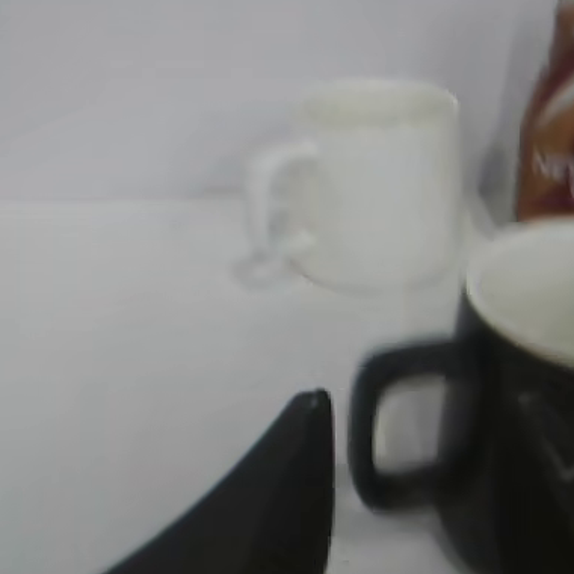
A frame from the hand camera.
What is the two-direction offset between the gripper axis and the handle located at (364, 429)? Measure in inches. Left 0.5 inches, down 1.8 inches.
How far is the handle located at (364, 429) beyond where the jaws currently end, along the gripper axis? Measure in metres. 0.074 metres.
